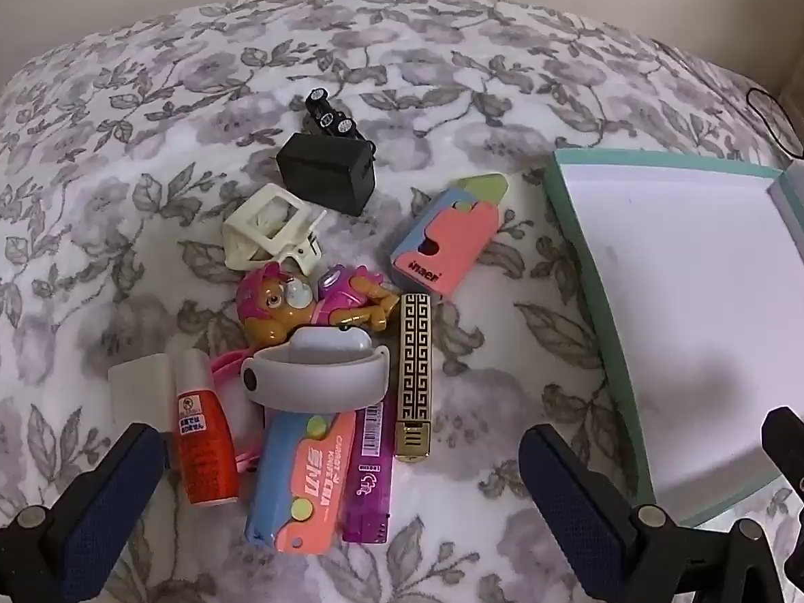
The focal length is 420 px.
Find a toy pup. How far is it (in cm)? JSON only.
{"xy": [301, 306], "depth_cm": 20.0}
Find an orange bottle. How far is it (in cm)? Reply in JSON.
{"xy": [204, 446], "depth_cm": 16.9}
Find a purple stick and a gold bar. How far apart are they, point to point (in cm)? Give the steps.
Purple stick: at (369, 480), depth ≈ 17.7 cm
Gold bar: at (415, 378), depth ≈ 18.6 cm
Difference across the image ≈ 5.0 cm
Depth difference = 18.6 - 17.7 = 0.9 cm
Total distance = sqrt(difference across the image^2 + depth difference^2) = sqrt(5.0^2 + 0.9^2) = 5.1 cm
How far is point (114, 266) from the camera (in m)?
0.259
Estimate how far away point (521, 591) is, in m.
0.151
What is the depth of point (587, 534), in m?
0.066
